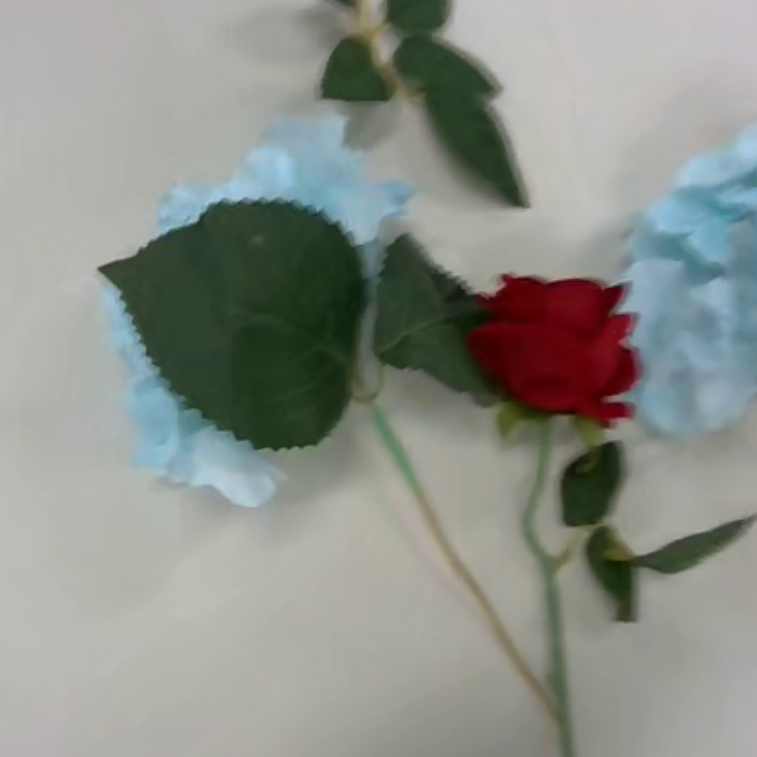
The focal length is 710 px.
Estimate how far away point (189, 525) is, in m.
0.30
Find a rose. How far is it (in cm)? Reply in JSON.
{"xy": [570, 344], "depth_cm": 29.6}
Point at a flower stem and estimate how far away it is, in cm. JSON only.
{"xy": [558, 684], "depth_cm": 35.7}
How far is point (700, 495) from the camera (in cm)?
39.7
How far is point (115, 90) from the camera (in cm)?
30.7
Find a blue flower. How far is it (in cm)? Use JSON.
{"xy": [718, 284], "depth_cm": 32.0}
